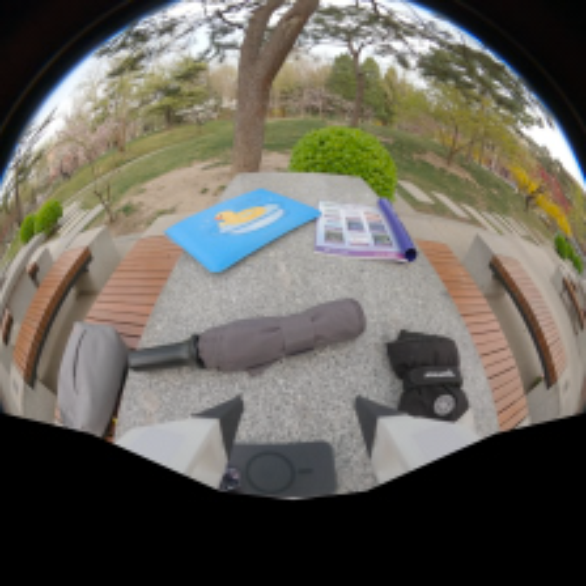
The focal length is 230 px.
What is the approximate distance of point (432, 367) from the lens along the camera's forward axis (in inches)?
9.41

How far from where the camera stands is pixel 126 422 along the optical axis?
0.203 metres

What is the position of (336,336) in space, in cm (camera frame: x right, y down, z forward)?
(5.5, 5.3, 28.6)

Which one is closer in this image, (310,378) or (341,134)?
(310,378)

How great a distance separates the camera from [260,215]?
0.526 metres

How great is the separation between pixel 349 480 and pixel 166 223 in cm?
155.9

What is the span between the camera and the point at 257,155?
8.076 ft

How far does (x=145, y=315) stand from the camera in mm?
728

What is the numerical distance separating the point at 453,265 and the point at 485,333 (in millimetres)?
478

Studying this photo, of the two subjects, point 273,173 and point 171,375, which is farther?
point 273,173

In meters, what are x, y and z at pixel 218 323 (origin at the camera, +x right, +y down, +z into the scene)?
(-0.114, 0.044, 0.335)

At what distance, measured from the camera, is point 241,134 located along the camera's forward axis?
2.170 metres

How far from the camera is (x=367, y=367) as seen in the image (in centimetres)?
28.9

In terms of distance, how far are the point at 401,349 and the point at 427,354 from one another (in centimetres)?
3.7

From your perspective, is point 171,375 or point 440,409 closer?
point 440,409

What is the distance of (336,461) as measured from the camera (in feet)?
0.657

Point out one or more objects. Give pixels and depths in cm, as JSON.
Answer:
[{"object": "black glove", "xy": [427, 372], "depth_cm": 23.5}]

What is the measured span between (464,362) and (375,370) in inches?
6.72
